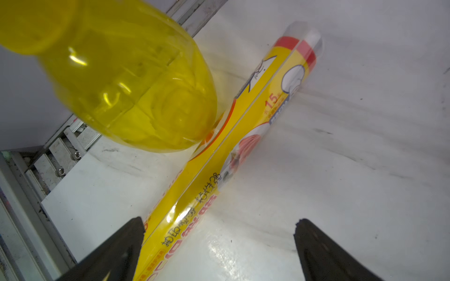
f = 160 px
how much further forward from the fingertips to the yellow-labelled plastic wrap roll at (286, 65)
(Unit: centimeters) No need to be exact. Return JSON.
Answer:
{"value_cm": 8}
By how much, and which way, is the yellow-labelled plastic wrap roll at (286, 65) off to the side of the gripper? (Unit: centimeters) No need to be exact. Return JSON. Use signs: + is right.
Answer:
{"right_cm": 5}
